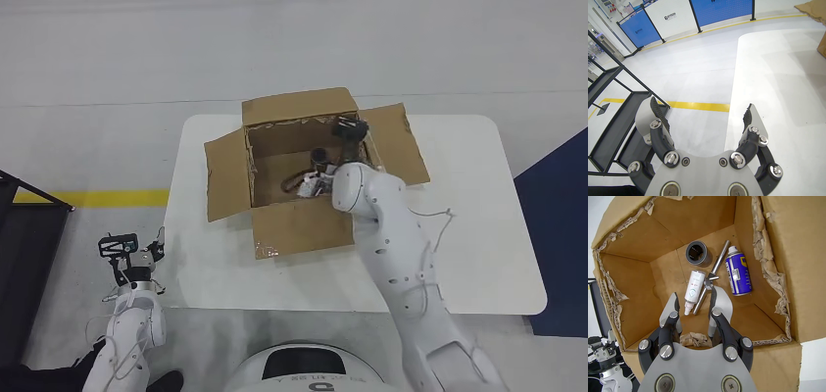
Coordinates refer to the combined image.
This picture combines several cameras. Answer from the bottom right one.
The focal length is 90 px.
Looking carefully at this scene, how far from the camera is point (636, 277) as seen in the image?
0.250 metres

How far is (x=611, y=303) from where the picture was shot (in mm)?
183

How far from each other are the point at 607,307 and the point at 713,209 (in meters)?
0.291

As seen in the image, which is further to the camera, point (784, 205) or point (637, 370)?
point (637, 370)

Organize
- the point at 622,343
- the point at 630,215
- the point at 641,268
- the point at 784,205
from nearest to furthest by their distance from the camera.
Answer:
1. the point at 784,205
2. the point at 630,215
3. the point at 622,343
4. the point at 641,268

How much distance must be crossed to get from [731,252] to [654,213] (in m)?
0.166

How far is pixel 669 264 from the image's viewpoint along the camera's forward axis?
29.1cm

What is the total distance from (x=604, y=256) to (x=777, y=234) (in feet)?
1.007

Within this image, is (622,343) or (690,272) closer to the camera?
(622,343)

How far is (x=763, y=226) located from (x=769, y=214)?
1.2 centimetres

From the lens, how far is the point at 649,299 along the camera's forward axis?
274mm

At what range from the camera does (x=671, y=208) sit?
0.136 m

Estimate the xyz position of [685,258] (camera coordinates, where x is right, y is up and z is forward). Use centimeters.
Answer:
(-4.9, 10.1, 27.4)

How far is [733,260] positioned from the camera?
199 mm

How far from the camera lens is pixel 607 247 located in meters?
0.170

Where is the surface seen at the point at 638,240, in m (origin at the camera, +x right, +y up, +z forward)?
(-0.135, 0.109, 0.186)

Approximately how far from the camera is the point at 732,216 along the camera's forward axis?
7.56 inches

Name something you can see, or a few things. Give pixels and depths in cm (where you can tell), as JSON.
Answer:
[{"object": "black ring", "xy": [697, 254]}, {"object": "blue spray can", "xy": [739, 274], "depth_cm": 20.0}, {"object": "metal rod", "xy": [718, 259], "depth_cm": 23.8}, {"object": "white bottle", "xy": [693, 287], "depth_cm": 23.6}]
